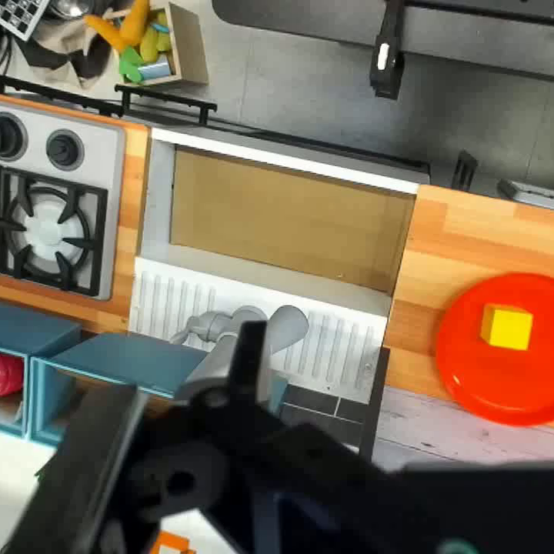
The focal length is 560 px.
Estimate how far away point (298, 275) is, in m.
0.77
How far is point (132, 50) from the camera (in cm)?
112.1
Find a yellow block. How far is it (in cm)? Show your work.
Pixel: (508, 326)
Opposite edges: (481, 323), (531, 331)
Size in the image = √((531 - 481)² + (331 - 323)²) = 51 px
True size ≈ 5.3 cm
Depth = focal length × true size / size in the image = 560 × 5.3 / 51 = 58.2 cm
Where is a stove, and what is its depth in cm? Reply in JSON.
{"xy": [13, 193], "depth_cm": 72.1}
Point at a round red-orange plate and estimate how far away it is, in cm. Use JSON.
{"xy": [544, 384], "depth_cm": 65.8}
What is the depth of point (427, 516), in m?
0.07
